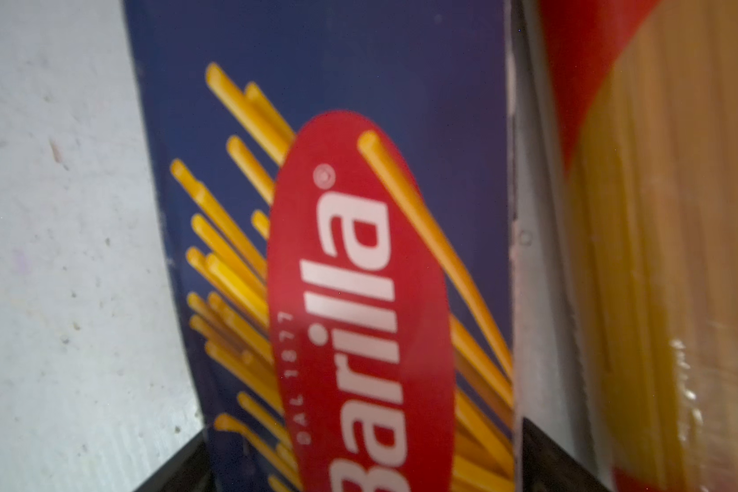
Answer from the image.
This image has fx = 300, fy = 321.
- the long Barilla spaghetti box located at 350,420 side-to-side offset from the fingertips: left: 0.2 centimetres
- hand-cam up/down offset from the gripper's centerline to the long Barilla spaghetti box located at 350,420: up: 3.3 centimetres
